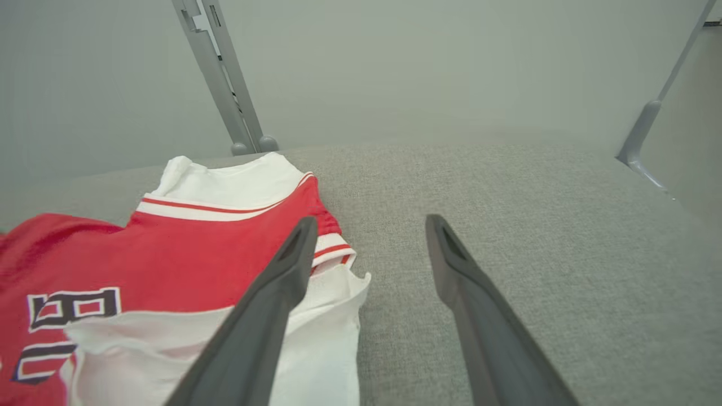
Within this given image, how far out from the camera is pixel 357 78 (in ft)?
1.94

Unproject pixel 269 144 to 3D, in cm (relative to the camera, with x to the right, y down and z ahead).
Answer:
(-21.8, -13.7, 66.9)

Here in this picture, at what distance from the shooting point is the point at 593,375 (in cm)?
13.3

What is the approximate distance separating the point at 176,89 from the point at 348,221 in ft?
1.85

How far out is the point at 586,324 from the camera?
152 mm

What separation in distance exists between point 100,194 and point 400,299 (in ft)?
1.12

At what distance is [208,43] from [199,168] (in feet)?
1.29

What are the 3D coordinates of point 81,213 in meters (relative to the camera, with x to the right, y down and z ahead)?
(-0.279, 0.012, 0.268)

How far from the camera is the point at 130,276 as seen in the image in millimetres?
182

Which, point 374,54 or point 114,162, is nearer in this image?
point 374,54

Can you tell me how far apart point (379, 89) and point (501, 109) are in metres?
0.30

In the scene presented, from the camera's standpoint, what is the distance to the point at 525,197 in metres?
0.24

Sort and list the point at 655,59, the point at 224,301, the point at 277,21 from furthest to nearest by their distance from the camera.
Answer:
the point at 655,59 → the point at 277,21 → the point at 224,301

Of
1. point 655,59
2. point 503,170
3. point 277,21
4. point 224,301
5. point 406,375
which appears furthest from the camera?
point 655,59

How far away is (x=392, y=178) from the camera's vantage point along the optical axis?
270mm

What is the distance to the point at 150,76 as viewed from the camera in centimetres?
55.0

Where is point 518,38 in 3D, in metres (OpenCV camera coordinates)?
(0.323, -0.335, 0.561)

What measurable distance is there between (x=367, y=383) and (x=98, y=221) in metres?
0.24

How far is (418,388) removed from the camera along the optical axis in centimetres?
13.4

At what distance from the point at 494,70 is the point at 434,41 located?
0.506ft

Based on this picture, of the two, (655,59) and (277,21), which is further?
(655,59)

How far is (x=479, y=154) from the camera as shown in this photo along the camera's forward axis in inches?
11.67

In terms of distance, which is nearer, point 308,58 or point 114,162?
point 308,58
